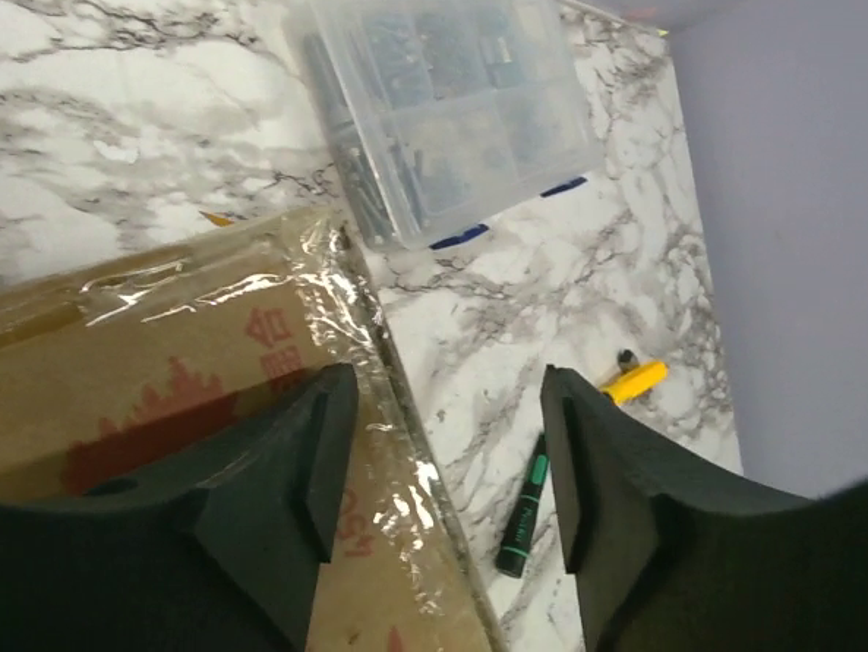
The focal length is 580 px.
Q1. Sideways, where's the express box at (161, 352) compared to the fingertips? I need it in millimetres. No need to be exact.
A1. left by 59 mm

